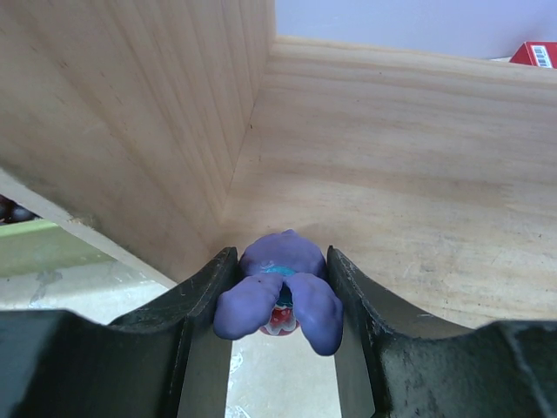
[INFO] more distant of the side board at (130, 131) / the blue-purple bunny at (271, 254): blue-purple bunny
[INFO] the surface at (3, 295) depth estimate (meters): 0.396
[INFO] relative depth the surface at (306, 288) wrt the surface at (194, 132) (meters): -0.030
